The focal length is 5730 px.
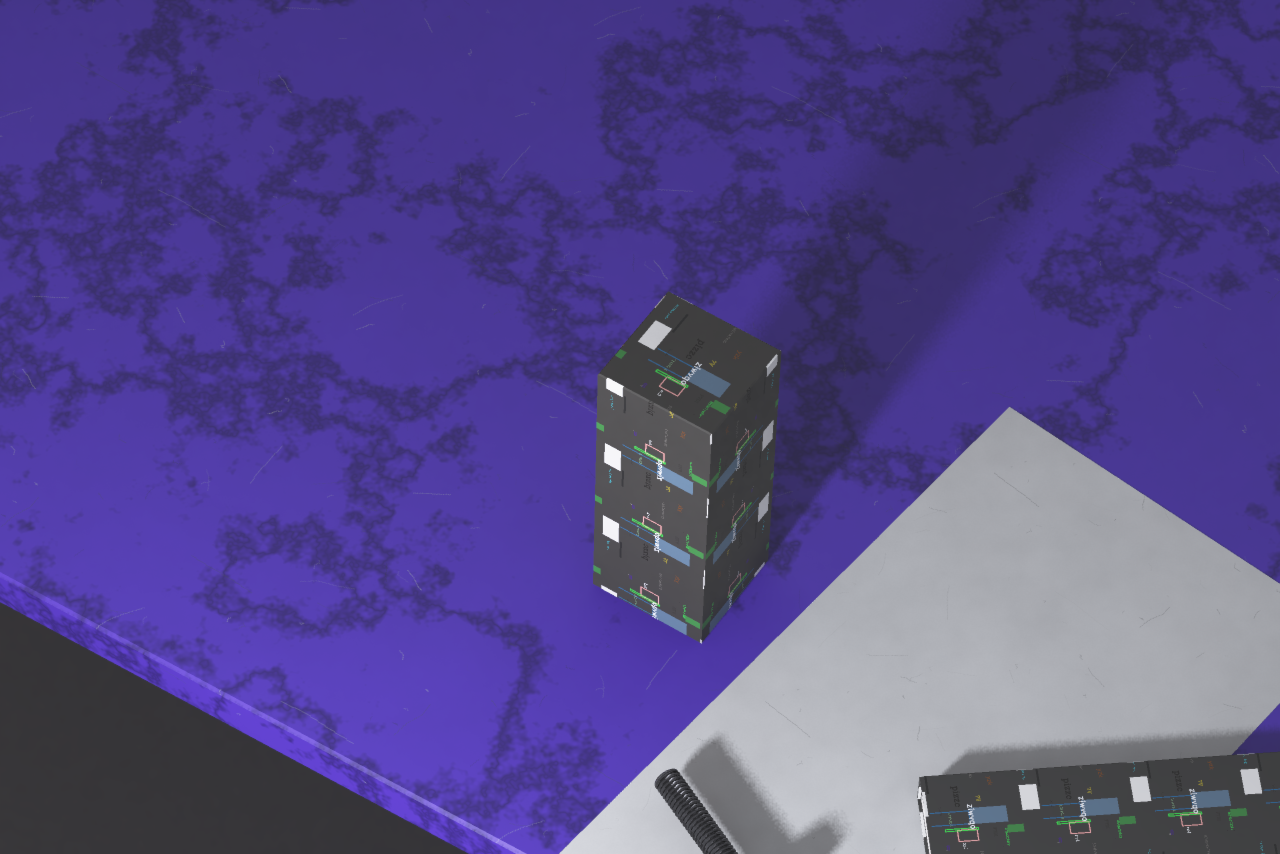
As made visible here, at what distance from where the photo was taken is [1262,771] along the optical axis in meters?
3.163

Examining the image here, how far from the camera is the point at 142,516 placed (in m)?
3.280

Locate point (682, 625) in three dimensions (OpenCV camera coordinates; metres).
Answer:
(0.024, 0.112, 3.232)

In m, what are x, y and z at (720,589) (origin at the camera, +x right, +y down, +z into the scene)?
(0.045, 0.091, 3.217)

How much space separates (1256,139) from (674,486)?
20.75 inches

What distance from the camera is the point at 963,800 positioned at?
314.8 cm

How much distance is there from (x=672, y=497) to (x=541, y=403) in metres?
0.212

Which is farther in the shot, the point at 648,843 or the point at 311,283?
the point at 311,283

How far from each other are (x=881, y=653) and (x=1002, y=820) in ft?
0.464

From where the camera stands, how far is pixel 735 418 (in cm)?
309.9

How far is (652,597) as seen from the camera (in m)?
3.229

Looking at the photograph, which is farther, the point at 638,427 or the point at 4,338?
the point at 4,338

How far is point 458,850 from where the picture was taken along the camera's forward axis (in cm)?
415.7

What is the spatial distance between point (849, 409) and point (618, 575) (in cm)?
19.3

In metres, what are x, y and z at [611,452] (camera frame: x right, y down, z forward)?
(-0.016, 0.014, 3.148)

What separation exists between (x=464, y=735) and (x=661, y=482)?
187 millimetres

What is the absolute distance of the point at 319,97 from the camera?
136.66 inches

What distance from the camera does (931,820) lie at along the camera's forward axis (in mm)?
3140

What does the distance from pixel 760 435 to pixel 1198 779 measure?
307mm

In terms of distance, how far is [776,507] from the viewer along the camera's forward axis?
129.63 inches
